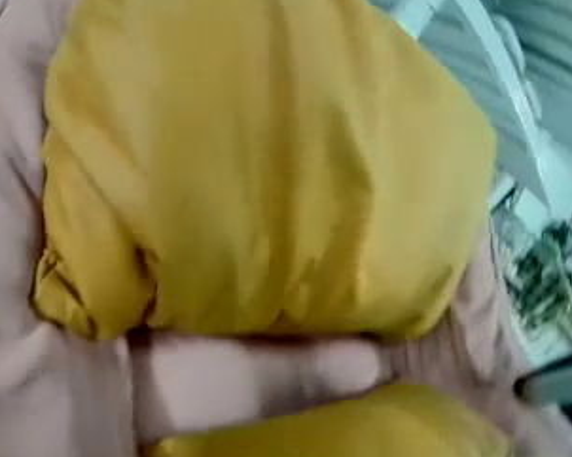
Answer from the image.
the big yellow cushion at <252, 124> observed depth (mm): 174
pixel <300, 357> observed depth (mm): 340
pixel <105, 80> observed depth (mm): 133
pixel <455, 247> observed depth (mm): 315
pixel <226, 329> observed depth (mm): 234
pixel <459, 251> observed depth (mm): 321
